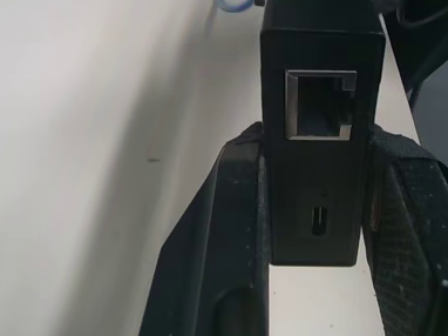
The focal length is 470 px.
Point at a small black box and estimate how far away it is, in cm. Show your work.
Position in the image: (321, 34)
Endpoints: (263, 105), (375, 105)
Size in pixels = 375 - 263 = 112 px
Physical size ≈ 1.9 cm
Depth = focal length × physical size / size in pixels = 470 × 1.9 / 112 = 8.0 cm
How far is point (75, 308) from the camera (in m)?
0.160
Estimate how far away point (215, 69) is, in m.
0.289
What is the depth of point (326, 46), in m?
0.076
